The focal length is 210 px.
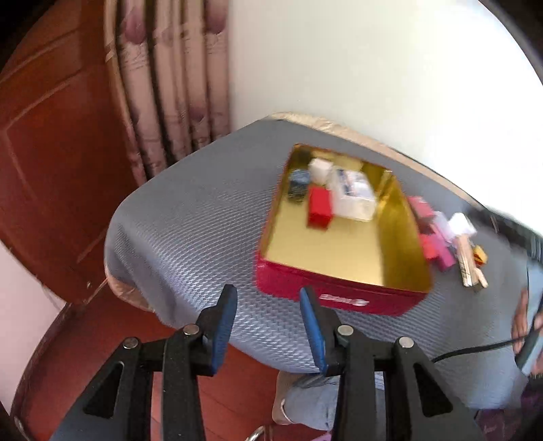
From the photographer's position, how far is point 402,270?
0.213 meters

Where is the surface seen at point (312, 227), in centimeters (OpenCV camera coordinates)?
(5.9, -0.9, 26.7)

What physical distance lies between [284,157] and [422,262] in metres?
0.294

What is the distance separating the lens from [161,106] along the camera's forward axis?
19.88 inches

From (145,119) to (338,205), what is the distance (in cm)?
58.7

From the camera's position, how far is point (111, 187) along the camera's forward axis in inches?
23.63

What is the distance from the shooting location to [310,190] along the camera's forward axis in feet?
0.940

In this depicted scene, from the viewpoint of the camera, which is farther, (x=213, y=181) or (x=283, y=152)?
(x=283, y=152)

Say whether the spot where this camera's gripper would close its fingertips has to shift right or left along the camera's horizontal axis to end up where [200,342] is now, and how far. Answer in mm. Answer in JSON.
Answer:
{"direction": "left", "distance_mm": 27}

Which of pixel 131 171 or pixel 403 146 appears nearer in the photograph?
pixel 403 146

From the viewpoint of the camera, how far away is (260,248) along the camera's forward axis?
0.563 feet

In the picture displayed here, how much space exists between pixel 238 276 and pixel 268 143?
1.015ft

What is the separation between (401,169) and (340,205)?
0.297m

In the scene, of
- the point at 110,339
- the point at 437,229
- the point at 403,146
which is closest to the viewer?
the point at 437,229

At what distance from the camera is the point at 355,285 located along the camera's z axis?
0.513ft

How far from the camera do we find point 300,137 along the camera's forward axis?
1.488 ft

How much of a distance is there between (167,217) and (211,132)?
0.612m

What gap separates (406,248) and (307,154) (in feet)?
0.685

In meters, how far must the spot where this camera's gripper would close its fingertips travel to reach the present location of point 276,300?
0.074

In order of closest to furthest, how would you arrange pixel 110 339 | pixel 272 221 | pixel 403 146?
pixel 272 221 → pixel 403 146 → pixel 110 339

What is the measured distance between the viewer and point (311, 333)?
0.082 m

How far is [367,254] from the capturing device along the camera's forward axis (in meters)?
0.244

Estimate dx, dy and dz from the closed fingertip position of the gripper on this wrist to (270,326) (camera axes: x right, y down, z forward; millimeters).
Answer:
(3, 52, 53)

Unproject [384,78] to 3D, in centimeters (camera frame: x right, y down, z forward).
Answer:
(31.8, -42.3, 38.0)

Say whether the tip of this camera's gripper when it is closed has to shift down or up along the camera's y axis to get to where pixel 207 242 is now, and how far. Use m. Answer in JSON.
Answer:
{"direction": "up", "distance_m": 0.025}

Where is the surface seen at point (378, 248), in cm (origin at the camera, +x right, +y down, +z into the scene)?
(14.9, 1.9, 25.2)
